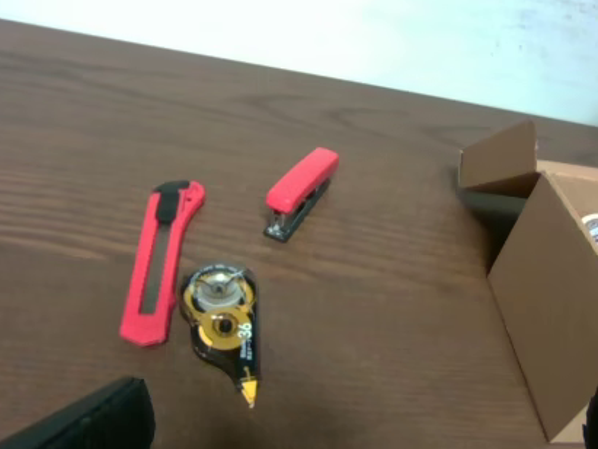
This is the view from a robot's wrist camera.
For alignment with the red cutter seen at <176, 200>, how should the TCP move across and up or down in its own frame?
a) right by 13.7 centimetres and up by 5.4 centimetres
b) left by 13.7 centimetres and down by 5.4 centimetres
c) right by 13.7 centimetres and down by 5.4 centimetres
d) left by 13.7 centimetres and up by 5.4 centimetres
b) left by 13.7 centimetres and down by 5.4 centimetres

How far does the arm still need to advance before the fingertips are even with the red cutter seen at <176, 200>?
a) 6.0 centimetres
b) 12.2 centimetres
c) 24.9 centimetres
c) 24.9 centimetres

